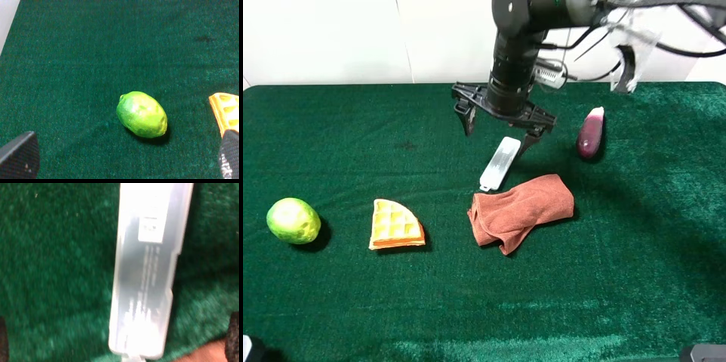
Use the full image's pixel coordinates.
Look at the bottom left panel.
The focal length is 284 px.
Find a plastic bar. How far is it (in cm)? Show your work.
Position in the image: (152, 252)
Edge pixels: (115, 261), (175, 268)
Span in pixels = √((175 - 115)² + (268 - 261)²) = 60 px
Actual span ≈ 3.5 cm
Depth = focal length × actual span / span in pixels = 284 × 3.5 / 60 = 16.6 cm
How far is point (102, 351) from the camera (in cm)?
21.0
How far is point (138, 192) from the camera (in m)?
0.146
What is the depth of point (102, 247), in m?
0.179
